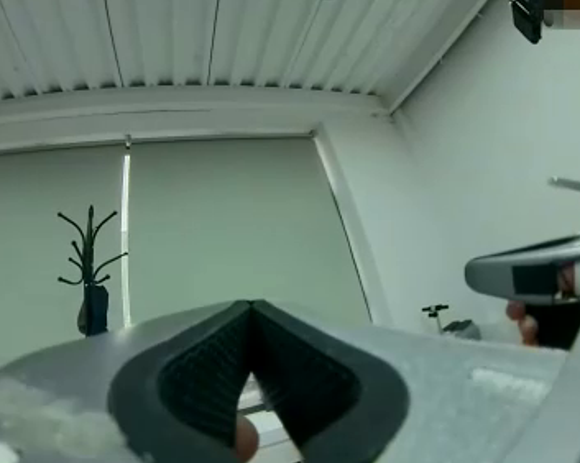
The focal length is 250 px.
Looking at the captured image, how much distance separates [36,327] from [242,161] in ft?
6.44

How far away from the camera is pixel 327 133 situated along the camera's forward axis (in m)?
2.15

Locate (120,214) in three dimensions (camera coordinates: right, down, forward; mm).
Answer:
(-1192, -78, 1512)

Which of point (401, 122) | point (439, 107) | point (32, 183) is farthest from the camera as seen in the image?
point (401, 122)

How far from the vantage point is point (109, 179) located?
1530 mm

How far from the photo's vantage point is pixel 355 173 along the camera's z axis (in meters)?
2.10

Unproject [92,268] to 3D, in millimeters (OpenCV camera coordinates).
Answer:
(-917, 222, 972)

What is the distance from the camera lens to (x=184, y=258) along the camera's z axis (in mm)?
1604

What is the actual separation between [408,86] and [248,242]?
2.14 meters

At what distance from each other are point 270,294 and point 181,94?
5.526ft

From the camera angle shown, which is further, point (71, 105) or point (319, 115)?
point (319, 115)

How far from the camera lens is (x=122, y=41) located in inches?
42.90

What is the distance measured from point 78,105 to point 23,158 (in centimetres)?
69.5

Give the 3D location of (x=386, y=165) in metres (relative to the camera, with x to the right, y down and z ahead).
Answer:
(0.937, -0.600, 2.283)

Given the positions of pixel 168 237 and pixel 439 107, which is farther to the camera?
pixel 439 107

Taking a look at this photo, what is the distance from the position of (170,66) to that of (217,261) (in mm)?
1515

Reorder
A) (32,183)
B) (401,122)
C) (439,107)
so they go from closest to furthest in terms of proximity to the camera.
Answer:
1. (32,183)
2. (439,107)
3. (401,122)

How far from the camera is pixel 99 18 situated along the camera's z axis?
871 millimetres

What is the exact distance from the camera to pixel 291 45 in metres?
1.57

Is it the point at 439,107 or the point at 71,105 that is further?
the point at 439,107

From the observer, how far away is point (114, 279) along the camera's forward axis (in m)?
1.40

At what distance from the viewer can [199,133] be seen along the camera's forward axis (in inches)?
72.69

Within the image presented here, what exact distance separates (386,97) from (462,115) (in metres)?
0.81
